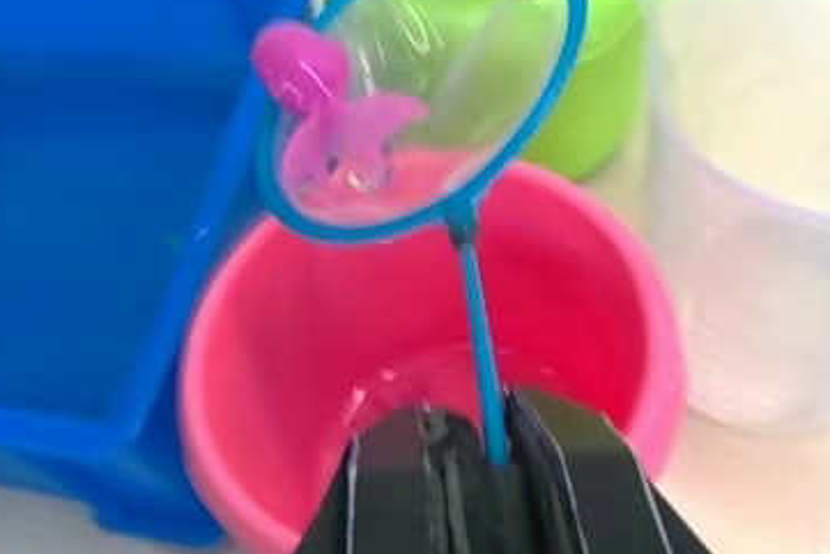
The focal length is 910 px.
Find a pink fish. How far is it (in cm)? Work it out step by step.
Position in the image: (304, 67)
Opposite edges: (283, 171), (350, 63)
Apparent size = √((350 - 283)² + (171 - 63)²) = 127 px
Physical size ≈ 2.8 cm
Distance = focal length · physical size / apparent size = 910 · 2.8 / 127 = 20.1 cm
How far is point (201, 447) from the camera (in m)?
0.188
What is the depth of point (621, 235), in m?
0.199
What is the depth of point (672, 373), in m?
0.184
